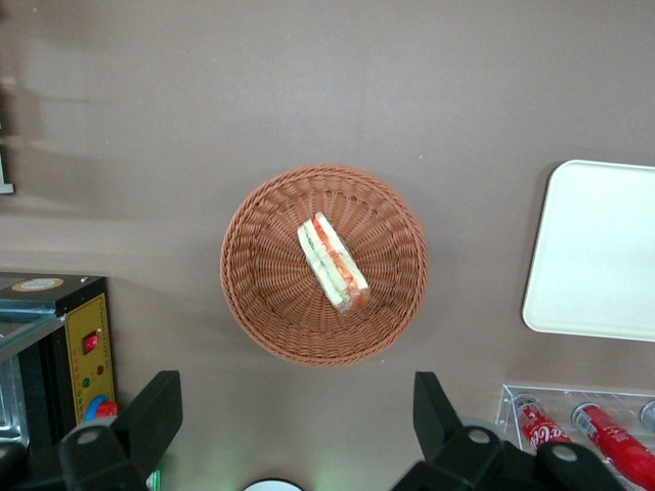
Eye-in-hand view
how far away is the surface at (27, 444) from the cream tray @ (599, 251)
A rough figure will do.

About 0.86 m.

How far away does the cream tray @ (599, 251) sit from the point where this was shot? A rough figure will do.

About 0.60 m.

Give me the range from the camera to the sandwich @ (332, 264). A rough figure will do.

About 0.50 m.

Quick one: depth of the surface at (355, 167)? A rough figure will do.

About 0.58 m.

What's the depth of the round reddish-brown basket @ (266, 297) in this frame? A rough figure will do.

About 0.61 m.

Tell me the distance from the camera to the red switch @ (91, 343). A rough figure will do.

About 0.59 m.

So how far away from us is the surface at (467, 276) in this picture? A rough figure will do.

About 0.62 m.

